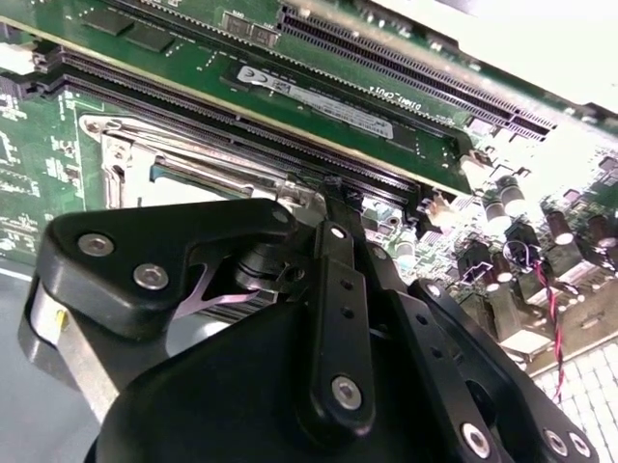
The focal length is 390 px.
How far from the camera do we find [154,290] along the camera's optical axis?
0.227ft

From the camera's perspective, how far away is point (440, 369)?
7.7 cm

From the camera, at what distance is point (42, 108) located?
0.144m

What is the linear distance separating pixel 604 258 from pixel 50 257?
180 mm

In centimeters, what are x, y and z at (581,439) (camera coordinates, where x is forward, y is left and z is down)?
(8.0, -5.8, 4.4)

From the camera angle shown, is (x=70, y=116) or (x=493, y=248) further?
(x=493, y=248)

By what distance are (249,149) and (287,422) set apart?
4.02 inches

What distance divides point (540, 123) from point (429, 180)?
1.63 inches

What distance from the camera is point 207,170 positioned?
5.94 inches

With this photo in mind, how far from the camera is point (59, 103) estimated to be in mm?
142

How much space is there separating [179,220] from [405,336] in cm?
5.8

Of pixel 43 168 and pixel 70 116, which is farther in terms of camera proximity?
pixel 43 168

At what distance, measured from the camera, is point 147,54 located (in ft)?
0.324

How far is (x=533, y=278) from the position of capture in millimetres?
166

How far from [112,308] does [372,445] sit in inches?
1.97

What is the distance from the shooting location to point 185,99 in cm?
13.1

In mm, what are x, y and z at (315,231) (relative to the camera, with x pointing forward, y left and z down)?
(124, -3, 0)

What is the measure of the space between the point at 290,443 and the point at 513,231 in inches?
5.33

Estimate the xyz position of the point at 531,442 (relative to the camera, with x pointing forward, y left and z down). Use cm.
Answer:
(7.5, -4.5, 4.2)

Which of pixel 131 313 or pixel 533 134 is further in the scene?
pixel 533 134

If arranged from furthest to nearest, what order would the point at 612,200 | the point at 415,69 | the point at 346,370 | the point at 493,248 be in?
the point at 493,248 → the point at 612,200 → the point at 415,69 → the point at 346,370

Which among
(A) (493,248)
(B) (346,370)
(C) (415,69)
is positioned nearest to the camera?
(B) (346,370)

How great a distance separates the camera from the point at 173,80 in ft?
0.312
